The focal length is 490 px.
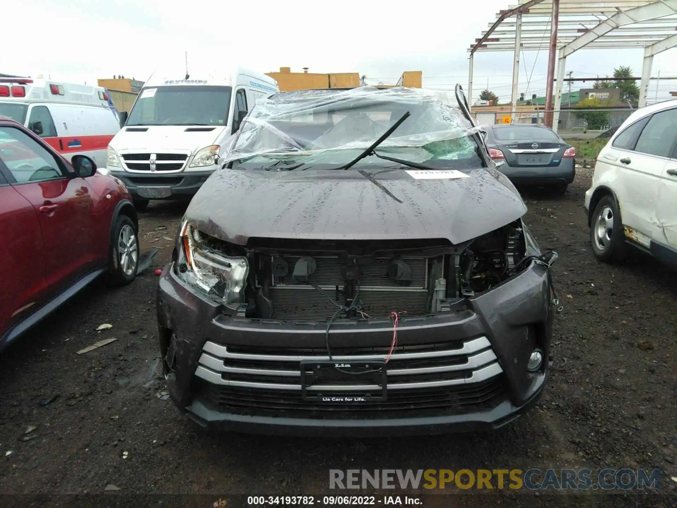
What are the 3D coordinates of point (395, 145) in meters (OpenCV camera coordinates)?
(0.40, -0.76, 3.38)

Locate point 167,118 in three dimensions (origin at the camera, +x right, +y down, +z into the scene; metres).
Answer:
(-3.08, -2.44, 8.75)

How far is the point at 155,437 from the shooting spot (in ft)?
8.66

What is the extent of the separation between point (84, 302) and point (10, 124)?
168cm

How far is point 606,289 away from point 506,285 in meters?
3.07

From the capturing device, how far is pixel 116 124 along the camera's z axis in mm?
11859

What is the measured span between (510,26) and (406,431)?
71.6 feet

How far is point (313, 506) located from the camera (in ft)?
7.22

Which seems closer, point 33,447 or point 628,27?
point 33,447

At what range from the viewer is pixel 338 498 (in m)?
2.24

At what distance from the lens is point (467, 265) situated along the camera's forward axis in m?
2.44

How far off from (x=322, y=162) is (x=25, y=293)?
216 centimetres

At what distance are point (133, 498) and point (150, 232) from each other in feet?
17.7

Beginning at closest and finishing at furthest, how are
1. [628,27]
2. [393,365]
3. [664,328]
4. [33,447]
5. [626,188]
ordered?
[393,365]
[33,447]
[664,328]
[626,188]
[628,27]

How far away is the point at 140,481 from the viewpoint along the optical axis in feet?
7.63

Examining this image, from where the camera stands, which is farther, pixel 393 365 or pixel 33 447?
pixel 33 447

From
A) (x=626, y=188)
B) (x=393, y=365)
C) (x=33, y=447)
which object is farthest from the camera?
(x=626, y=188)

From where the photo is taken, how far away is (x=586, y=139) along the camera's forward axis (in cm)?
2256

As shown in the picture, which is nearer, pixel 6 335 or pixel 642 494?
pixel 642 494

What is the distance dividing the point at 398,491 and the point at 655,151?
13.6 feet

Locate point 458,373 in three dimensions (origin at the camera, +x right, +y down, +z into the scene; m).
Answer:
(0.50, 0.50, 2.04)

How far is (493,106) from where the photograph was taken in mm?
42312

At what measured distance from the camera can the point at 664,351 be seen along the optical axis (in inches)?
138
